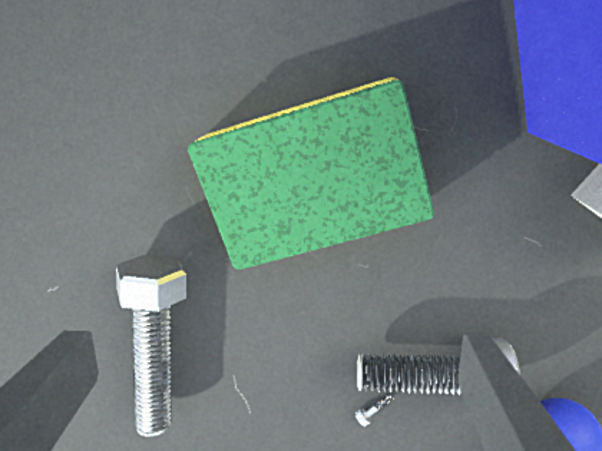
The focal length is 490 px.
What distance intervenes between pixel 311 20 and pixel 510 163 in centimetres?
11.6

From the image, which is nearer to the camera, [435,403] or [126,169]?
[126,169]

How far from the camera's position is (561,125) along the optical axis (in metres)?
0.189

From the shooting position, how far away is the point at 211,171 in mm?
221

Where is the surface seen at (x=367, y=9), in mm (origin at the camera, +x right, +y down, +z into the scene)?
(30, -96, 218)

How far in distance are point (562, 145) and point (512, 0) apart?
0.070 meters

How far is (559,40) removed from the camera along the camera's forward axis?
17.4 cm

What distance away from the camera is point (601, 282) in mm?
251

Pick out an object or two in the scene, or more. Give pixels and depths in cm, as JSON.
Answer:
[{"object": "sponge", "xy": [314, 175], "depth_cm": 21.7}, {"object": "bolt", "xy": [417, 371], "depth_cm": 25.1}, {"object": "ball", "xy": [578, 428], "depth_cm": 24.4}]

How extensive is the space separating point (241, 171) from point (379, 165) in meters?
0.061

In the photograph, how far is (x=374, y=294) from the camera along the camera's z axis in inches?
10.39

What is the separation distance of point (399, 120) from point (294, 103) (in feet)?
0.178

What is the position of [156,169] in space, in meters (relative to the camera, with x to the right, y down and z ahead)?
(-0.073, -0.028, 0.251)

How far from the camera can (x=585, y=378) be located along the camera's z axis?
270mm

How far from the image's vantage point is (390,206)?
0.719ft

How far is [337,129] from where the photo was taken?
8.27 inches
